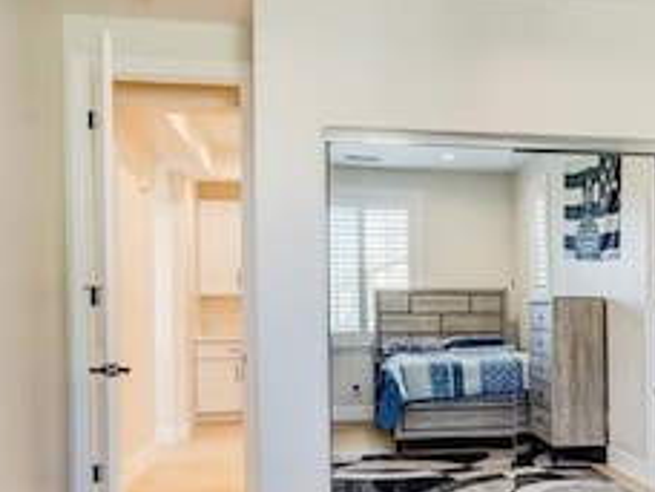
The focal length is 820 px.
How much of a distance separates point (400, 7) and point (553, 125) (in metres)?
0.88

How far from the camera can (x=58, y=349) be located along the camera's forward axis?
4392 mm

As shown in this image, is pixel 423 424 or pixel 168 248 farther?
pixel 168 248

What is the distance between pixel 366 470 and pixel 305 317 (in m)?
0.96

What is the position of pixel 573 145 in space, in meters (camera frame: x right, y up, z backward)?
(1.19, 0.49, -3.86)

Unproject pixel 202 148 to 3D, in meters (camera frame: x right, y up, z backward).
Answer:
(-0.88, 0.73, -6.80)

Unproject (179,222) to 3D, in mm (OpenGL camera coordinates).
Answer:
(-1165, 170, -7532)

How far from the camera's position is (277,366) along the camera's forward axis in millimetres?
3745

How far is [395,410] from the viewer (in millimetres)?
4220

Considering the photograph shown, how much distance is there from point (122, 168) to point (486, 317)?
2.73 metres

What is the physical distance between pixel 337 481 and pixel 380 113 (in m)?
1.83

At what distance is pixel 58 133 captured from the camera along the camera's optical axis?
14.6 feet

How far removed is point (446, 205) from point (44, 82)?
1.96 meters

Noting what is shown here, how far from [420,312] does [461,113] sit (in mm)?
1030

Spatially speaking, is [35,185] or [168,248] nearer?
[35,185]

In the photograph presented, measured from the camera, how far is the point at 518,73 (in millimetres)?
3844

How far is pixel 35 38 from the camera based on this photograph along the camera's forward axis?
13.9 feet

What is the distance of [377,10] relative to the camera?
12.7 feet

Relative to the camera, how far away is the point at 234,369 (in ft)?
26.5

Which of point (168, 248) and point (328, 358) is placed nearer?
point (328, 358)

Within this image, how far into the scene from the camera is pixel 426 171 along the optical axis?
163 inches
